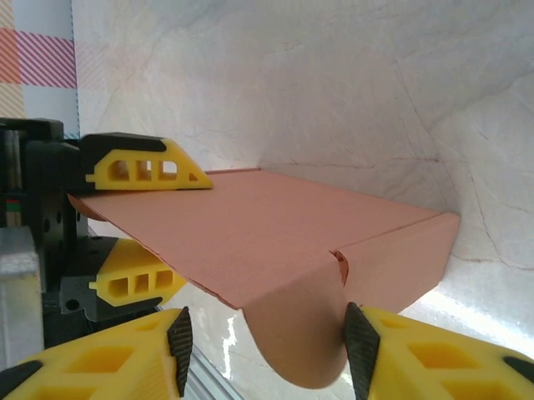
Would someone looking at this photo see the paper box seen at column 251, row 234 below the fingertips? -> no
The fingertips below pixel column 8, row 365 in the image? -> no
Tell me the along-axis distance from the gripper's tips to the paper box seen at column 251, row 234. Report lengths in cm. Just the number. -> 3.4
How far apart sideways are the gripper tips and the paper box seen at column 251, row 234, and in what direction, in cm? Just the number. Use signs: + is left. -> +0.6
